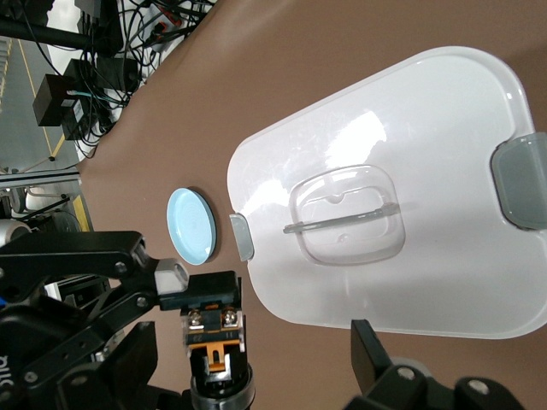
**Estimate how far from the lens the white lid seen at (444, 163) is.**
26.6 cm

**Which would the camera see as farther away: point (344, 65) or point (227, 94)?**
Point (227, 94)

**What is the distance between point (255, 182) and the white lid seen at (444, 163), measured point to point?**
21.6 cm

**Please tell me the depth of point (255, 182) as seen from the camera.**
41.0 cm

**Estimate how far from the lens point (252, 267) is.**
44.0 cm

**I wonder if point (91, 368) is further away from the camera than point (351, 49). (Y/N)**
N

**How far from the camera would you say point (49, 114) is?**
113.5 cm

